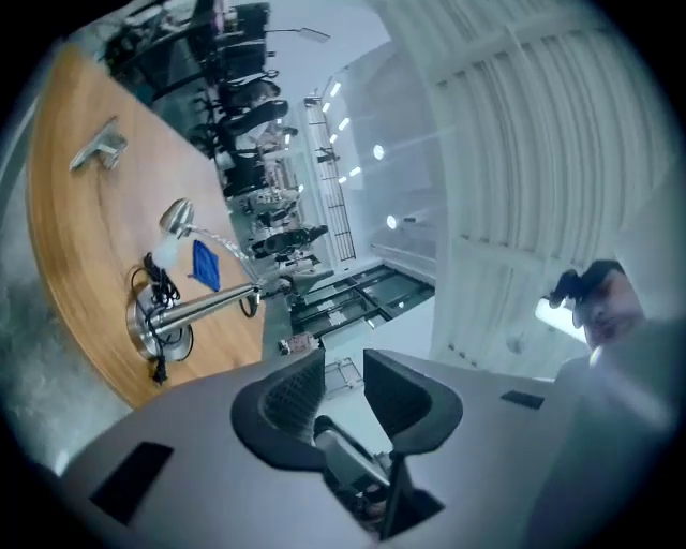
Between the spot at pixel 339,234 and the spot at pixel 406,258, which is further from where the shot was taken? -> the spot at pixel 339,234
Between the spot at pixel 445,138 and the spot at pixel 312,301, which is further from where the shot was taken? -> the spot at pixel 312,301
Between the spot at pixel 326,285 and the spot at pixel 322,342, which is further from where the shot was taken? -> the spot at pixel 326,285
